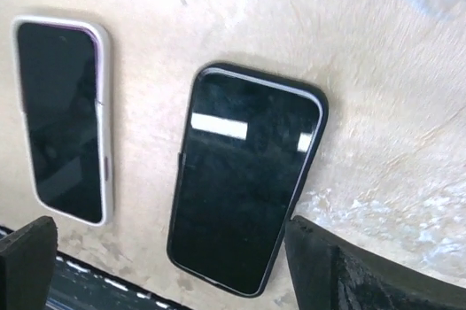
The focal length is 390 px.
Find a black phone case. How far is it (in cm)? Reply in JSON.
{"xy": [266, 76], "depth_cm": 20.3}
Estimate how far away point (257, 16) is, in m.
0.201
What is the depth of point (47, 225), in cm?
13.7
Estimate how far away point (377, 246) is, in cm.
22.3
